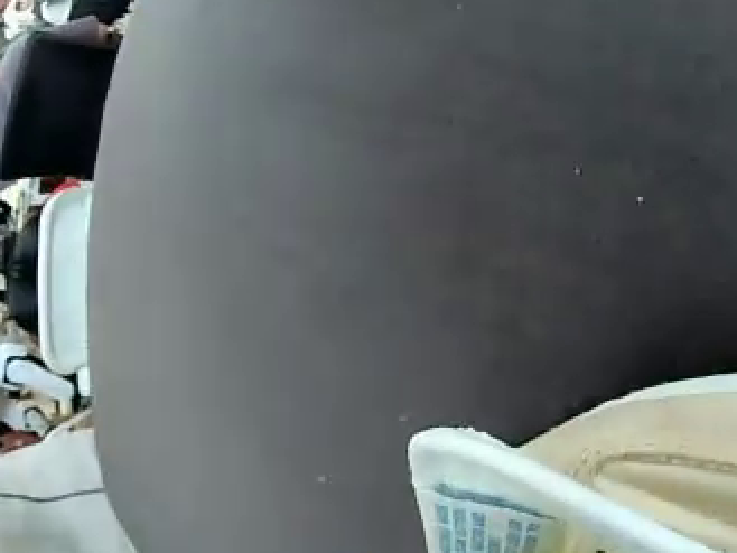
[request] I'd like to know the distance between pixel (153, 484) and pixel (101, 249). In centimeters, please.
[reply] 25.7 cm
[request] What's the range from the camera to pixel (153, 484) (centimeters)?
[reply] 39.1 cm
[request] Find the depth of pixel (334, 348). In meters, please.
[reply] 0.194 m
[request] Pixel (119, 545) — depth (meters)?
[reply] 0.570 m
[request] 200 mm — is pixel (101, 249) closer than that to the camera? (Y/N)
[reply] N
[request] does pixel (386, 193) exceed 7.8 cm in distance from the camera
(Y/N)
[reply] Y
